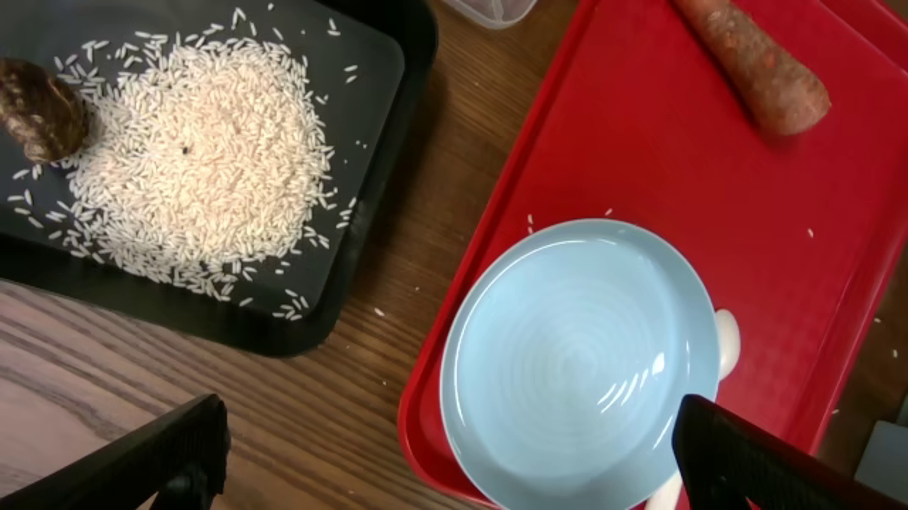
The arm's lateral step to align the jaws with the carrot at [783, 91] is 20.1 centimetres to the right.
The Euclidean distance from the gripper fingertips to the pale-blue plate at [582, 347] is 21.4 centimetres.
The carrot at [783, 91] lies ahead of the gripper tips, along the gripper axis, by 22.4 centimetres.
For pointing at the carrot at [783, 91], the required shift in the wrist image is up.
